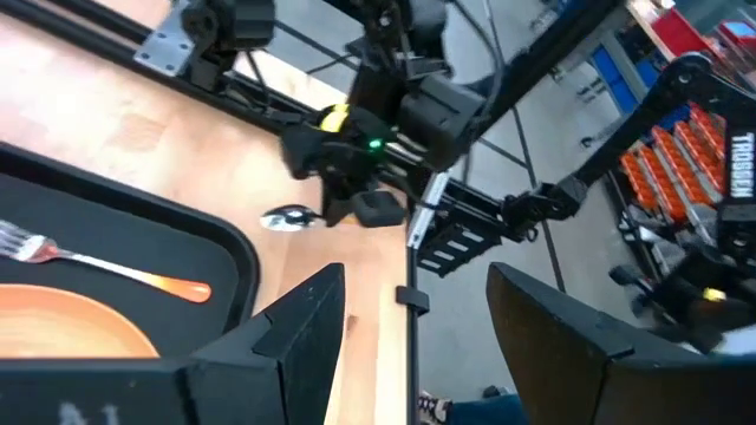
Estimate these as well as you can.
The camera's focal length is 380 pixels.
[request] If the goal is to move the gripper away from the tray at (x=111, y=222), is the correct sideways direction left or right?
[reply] right
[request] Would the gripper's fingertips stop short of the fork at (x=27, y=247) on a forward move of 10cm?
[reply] yes
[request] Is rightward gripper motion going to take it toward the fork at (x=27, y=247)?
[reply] no
